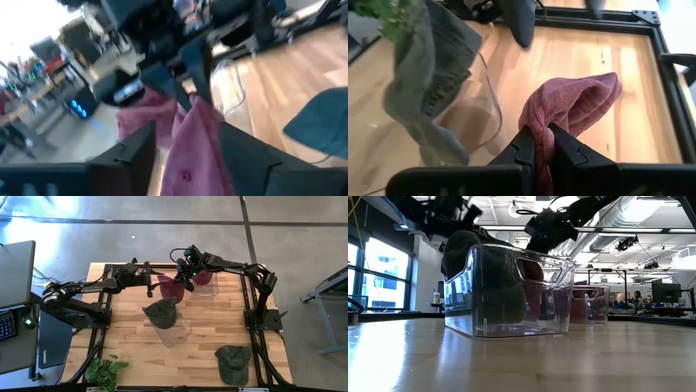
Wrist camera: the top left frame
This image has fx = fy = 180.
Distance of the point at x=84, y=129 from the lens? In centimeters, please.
~313.5 centimeters
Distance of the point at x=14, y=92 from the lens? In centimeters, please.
~317.4 centimeters
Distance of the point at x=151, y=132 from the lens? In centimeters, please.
~8.6 centimeters
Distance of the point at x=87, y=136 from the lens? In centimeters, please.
~285.1 centimeters
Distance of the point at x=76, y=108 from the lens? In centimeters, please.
~334.7 centimeters
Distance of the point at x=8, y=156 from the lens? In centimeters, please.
~328.4 centimeters
